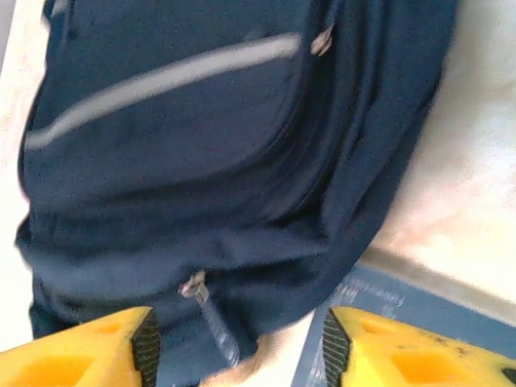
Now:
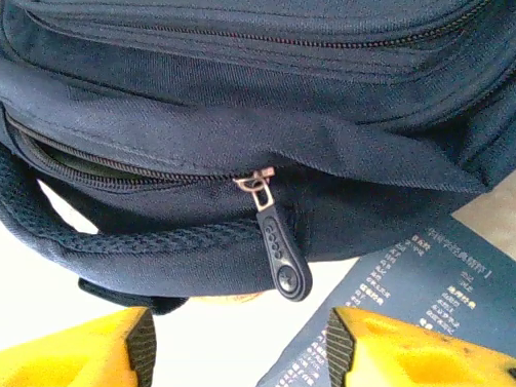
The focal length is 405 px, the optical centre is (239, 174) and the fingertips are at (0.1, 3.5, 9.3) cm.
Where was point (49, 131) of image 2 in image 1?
[65, 291]
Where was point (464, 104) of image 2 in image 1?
[310, 187]
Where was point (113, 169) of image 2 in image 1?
[105, 305]
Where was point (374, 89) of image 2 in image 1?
[254, 199]
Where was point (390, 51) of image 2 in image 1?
[255, 171]
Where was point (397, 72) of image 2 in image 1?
[265, 183]
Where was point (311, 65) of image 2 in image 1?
[210, 196]
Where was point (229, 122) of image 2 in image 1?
[162, 250]
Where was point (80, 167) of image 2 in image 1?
[89, 309]
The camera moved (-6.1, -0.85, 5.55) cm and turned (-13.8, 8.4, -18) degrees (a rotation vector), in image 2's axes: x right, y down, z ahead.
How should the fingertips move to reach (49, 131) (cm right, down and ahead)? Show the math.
Same point in image 1: (65, 291)
Lens distortion: small
With the camera's turn undone = (65, 291) rotated by (13.8, -8.4, 18) degrees = (-19, 125)
Shift in x = -19 − 49 = -68 px
Pixels from centre = -19 − 239 = -258 px
Depth = (focal length × move right − pixels from centre × move ahead) ÷ shift = (405 × (-6.1) − (-258) × 5.55) ÷ (-68) = (-2470.5 − (-1431.9)) ÷ (-68) = -1038.6 ÷ (-68) = 15.3 cm
Right of the camera = (x − centre x) × depth ÷ focal length = (49 − 239) × 15.3 ÷ 405 = -7.2 cm
Down from the camera = (y − centre y) × depth ÷ focal length = (131 − 174) × 15.3 ÷ 405 = -1.6 cm
From the fingertips = (right, down, depth) − fingertips = (-7.2, -1.6, 15.3) − (0.1, 3.5, 9.3) = (-7.3, -5.1, 6.0) cm
If I closed now, would that point be between the fingertips? no
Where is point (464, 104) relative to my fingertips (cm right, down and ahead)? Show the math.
Same point in image 1: (310, 187)
Lens distortion: small
With the camera's turn undone = (310, 187) rotated by (13.8, -8.4, 18) degrees = (259, 102)
Shift in x = 259 − 464 = -205 px
Pixels from centre = 259 − 239 = 20 px
Depth = (focal length × move right − pixels from centre × move ahead) ÷ shift = (405 × (-6.1) − 20 × 5.55) ÷ (-205) = (-2470.5 − 111) ÷ (-205) = -2581.5 ÷ (-205) = 12.6 cm
Right of the camera = (x − centre x) × depth ÷ focal length = (464 − 239) × 12.6 ÷ 405 = 7.0 cm
Down from the camera = (y − centre y) × depth ÷ focal length = (104 − 174) × 12.6 ÷ 405 = -2.2 cm
From the fingertips = (right, down, depth) − fingertips = (7.0, -2.2, 12.6) − (0.1, 3.5, 9.3) = (6.9, -5.7, 3.3) cm
If I closed now, would that point be between the fingertips? no
